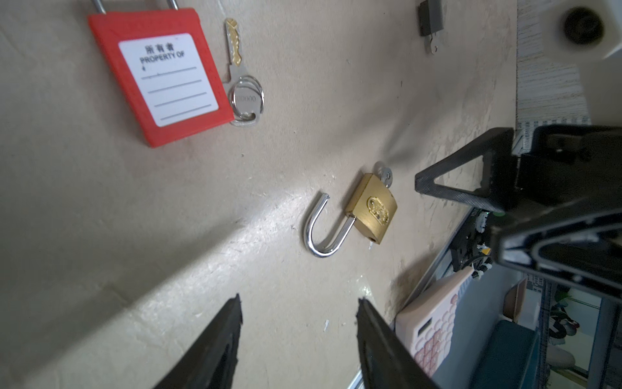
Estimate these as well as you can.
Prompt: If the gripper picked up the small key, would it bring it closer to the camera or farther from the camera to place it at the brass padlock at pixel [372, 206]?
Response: Farther.

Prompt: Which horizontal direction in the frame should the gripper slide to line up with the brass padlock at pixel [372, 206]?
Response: Right.

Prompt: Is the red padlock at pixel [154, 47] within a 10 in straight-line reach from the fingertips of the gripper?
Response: Yes.

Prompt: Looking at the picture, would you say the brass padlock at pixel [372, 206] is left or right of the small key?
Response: Right.

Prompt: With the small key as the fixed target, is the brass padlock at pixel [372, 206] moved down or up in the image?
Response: Up.

